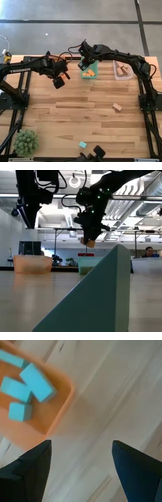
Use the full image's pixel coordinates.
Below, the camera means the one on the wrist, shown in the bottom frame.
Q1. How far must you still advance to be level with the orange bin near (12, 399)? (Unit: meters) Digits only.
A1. 0.189

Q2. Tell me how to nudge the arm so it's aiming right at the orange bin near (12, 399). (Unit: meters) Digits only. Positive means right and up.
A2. [-0.127, 0.000]

